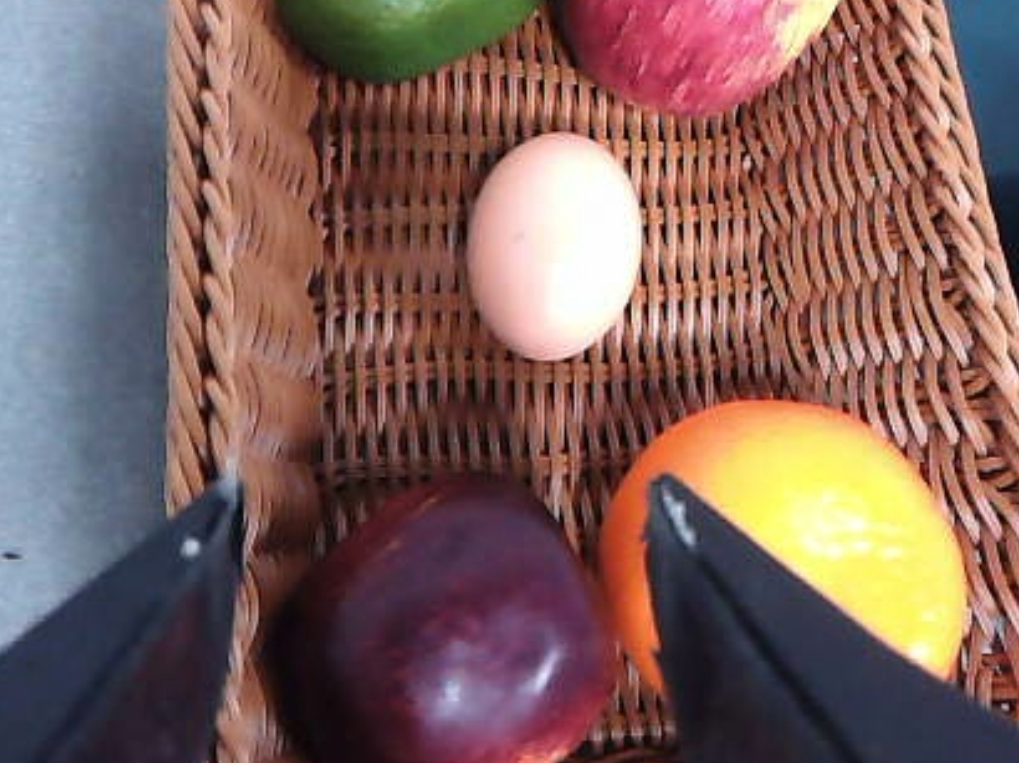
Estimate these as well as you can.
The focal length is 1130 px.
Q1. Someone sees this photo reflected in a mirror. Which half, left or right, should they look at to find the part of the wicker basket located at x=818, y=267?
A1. left

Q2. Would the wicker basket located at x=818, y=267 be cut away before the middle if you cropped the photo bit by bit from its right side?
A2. yes

